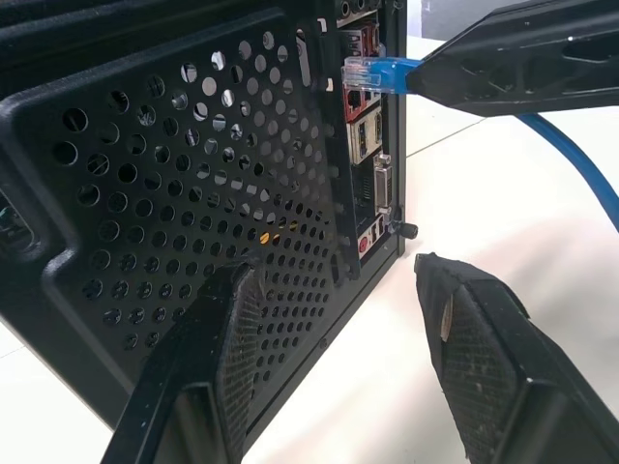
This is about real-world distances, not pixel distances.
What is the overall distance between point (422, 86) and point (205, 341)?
11.0 cm

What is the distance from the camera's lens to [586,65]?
0.299 feet

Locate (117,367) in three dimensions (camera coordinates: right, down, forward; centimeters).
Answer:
(-5.5, 3.9, 10.8)

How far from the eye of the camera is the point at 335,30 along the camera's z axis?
138 mm

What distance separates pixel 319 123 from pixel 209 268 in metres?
0.07

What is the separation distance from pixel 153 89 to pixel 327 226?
101mm

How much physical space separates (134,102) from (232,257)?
0.198ft

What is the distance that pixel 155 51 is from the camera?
9.2 centimetres

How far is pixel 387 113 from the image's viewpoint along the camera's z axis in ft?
0.64

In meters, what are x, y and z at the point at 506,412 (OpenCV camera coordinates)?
(0.031, 0.029, 0.060)

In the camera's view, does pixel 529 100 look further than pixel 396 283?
No

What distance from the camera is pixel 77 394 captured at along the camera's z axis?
0.10 meters

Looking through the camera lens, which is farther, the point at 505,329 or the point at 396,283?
the point at 396,283

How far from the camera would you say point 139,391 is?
0.06 meters

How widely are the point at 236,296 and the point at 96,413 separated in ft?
0.19

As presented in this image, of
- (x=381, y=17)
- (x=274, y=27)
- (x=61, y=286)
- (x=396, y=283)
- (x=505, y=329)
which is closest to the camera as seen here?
(x=505, y=329)

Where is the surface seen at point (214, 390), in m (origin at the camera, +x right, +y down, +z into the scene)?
(-0.015, 0.026, 0.061)

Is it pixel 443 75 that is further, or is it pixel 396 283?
pixel 396 283

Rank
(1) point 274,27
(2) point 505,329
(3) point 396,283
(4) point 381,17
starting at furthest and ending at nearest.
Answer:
(3) point 396,283
(4) point 381,17
(1) point 274,27
(2) point 505,329

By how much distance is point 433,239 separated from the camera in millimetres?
272

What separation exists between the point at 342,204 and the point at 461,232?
0.431ft

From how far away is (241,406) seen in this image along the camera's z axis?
8.2 cm

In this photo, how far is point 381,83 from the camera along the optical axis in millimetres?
146
